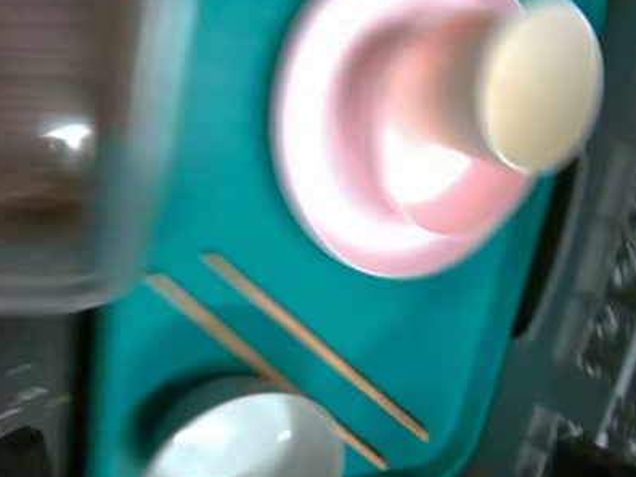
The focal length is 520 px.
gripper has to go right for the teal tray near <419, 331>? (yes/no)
Yes.
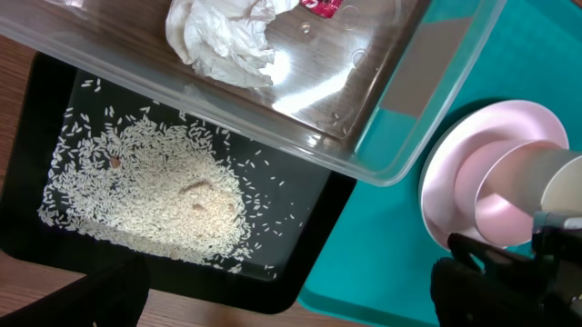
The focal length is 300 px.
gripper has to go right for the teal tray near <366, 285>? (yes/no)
Yes.
